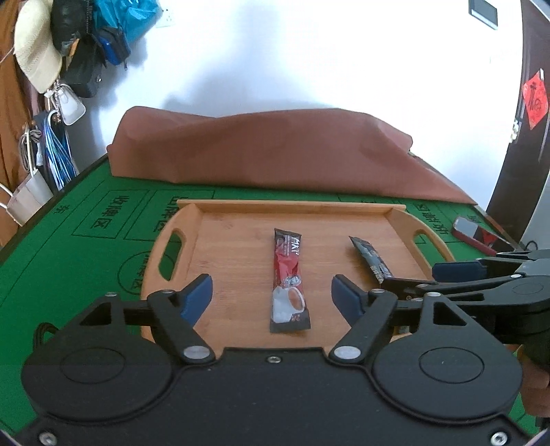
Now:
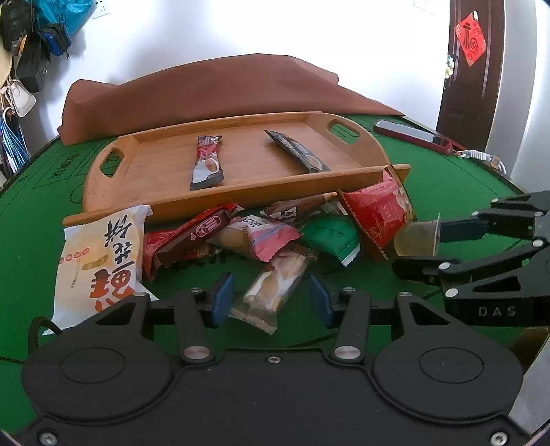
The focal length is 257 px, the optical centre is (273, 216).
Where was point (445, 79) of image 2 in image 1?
[509, 143]
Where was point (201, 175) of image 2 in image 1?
[283, 312]
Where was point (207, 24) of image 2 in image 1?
[281, 55]
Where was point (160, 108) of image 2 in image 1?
[226, 163]
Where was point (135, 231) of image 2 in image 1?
hidden
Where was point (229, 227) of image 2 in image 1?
hidden
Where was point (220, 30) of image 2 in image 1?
[294, 65]
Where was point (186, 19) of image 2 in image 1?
[259, 46]
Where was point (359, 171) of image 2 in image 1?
hidden
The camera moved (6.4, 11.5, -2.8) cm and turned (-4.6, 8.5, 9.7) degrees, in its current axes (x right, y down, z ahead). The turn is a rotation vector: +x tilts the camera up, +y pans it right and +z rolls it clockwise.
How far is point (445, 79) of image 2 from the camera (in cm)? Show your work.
In image 1: (509, 143)
Lens distortion: too large to triangulate
Depth by eye ≈ 109.5 cm
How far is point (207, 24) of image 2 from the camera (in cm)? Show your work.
In image 1: (281, 55)
Lens distortion: too large to triangulate
Depth by eye ≈ 74.5 cm
